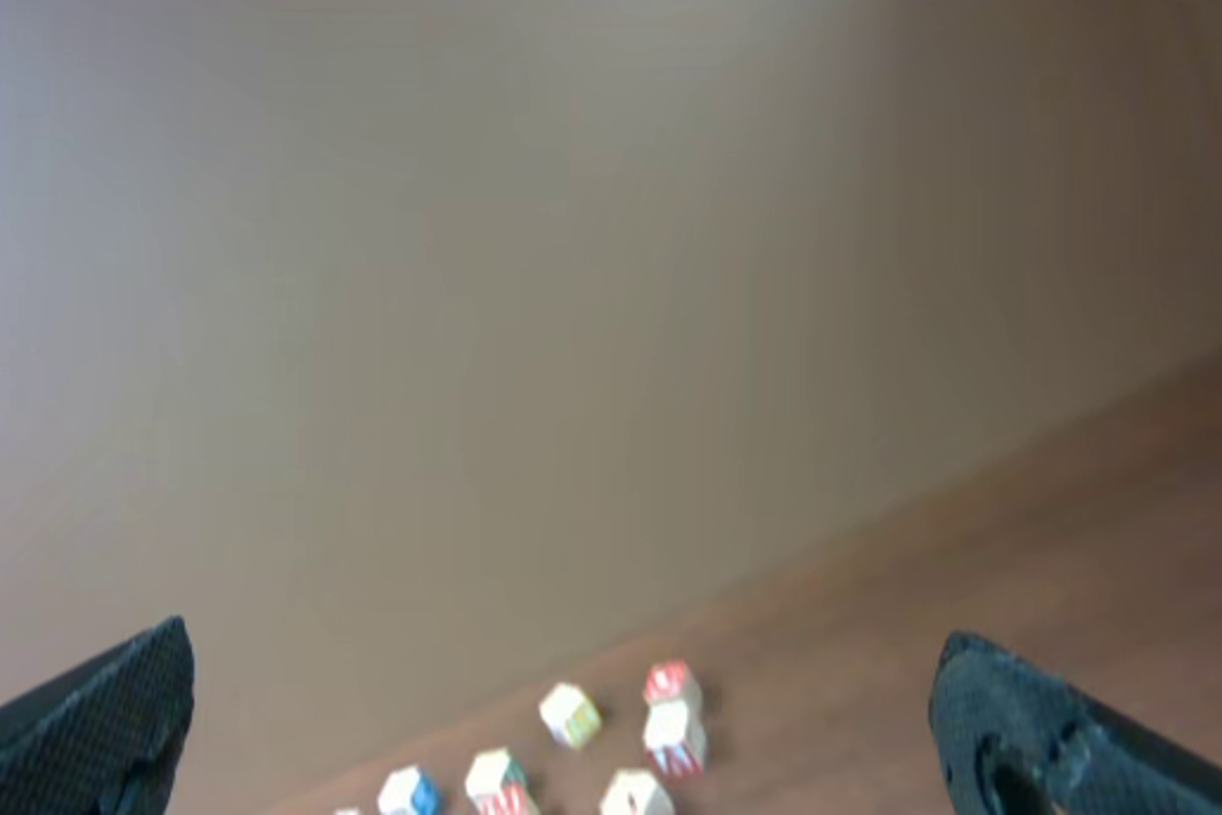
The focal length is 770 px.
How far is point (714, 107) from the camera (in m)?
0.591
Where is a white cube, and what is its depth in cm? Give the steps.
Location: (567, 711)
Endpoints: (548, 694), (590, 736)
Size in pixels = √((590 − 548)² + (736 − 694)²) = 59 px
True size ≈ 4.5 cm
Distance = focal length × true size ÷ size in pixels = 770 × 4.5 ÷ 59 = 58.7 cm
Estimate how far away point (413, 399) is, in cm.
65.1
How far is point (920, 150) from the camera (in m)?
0.595
